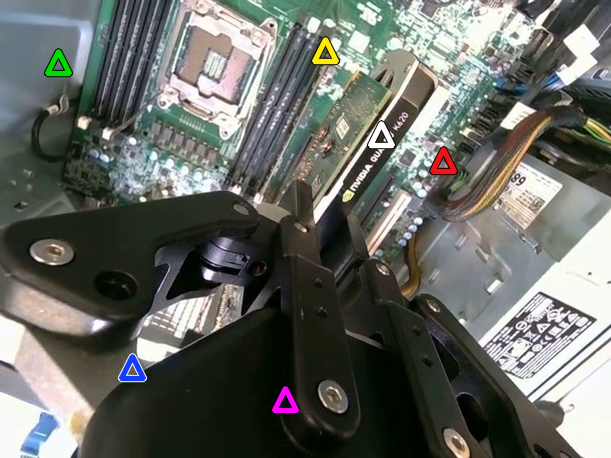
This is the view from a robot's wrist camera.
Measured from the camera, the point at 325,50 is 30 centimeters away.
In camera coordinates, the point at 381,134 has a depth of 14 centimeters.
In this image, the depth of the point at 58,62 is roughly 27 centimeters.
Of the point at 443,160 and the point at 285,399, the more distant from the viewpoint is the point at 443,160.
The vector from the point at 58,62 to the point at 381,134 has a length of 26 centimeters.
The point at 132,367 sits 7 centimeters from the camera.
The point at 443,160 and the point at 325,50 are 14 centimeters apart.
